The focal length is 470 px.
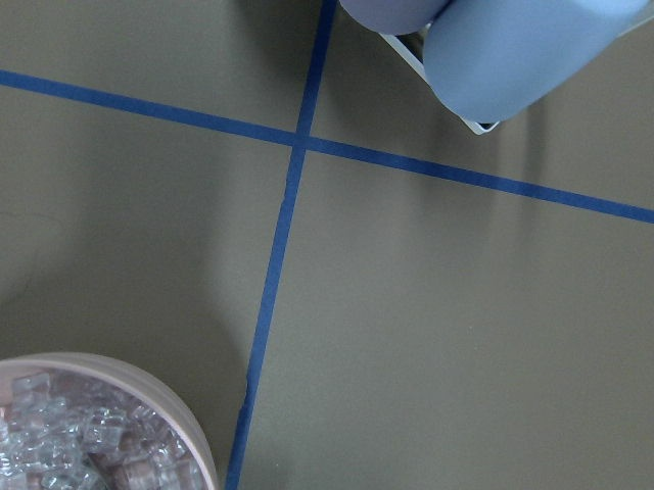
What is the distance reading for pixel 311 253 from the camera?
0.35 m

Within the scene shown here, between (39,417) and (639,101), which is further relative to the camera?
(639,101)

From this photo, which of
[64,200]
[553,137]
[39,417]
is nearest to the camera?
[39,417]

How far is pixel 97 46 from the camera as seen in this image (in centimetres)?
32.8

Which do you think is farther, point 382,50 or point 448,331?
point 448,331

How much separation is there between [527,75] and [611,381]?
0.28 m

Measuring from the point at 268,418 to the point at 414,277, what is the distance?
155 mm

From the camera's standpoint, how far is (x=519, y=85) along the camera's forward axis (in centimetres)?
24.1

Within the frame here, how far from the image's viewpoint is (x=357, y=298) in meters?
0.36

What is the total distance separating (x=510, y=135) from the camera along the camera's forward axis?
0.35 meters

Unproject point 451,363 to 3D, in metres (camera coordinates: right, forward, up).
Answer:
(0.096, 0.368, -0.094)

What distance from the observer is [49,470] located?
312 mm

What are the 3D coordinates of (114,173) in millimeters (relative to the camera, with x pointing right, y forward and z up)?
(-152, 336, 50)

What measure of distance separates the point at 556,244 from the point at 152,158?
0.31 meters

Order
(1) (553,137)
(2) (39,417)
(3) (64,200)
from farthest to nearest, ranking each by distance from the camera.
1. (1) (553,137)
2. (3) (64,200)
3. (2) (39,417)

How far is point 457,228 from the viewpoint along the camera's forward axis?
0.36 m

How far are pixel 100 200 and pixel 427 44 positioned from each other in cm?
24.5

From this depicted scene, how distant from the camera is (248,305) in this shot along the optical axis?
13.86 inches

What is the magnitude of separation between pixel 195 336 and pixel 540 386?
10.69 inches

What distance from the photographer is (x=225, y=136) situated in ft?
1.11

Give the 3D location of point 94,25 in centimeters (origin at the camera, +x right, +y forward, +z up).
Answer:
(-16.2, 32.7, 15.2)

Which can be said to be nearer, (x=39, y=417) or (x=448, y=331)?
(x=39, y=417)

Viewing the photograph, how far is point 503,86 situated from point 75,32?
11.24 inches
